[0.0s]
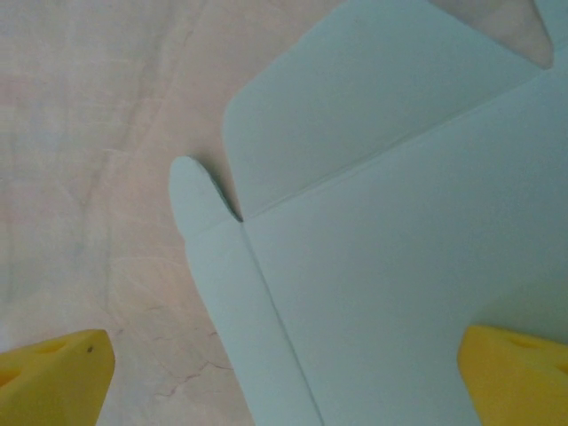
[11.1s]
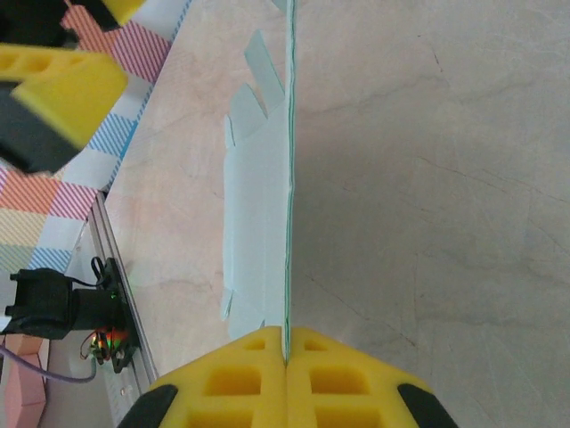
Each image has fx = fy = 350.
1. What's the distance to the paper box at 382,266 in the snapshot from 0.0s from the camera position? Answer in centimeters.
approx. 10.3 cm
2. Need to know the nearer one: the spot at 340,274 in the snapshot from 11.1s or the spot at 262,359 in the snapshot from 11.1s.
the spot at 262,359 in the snapshot from 11.1s
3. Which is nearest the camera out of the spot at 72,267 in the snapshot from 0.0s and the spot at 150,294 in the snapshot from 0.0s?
the spot at 150,294 in the snapshot from 0.0s
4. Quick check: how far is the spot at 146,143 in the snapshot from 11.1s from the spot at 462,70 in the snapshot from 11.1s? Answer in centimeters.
approx. 53.5 cm
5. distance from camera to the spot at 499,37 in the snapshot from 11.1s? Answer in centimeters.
approx. 22.5 cm
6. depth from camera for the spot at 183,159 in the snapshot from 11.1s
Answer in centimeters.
approx. 50.9 cm
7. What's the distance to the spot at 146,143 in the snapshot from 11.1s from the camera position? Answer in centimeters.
approx. 62.6 cm
